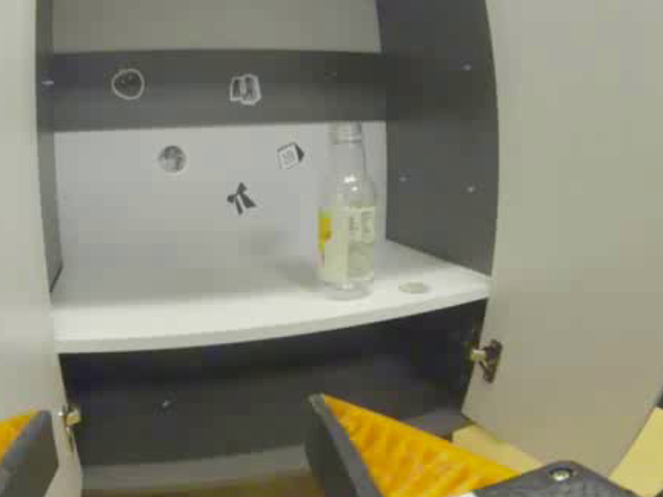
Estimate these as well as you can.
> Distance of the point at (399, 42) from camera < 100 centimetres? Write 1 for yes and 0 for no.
1
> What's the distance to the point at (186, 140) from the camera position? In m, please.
0.661 metres.
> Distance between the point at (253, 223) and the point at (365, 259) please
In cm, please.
26.7 centimetres.
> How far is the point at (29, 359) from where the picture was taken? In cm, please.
28.4 centimetres.
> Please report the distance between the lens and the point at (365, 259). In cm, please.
53.1 centimetres.
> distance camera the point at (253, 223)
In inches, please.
29.2 inches.
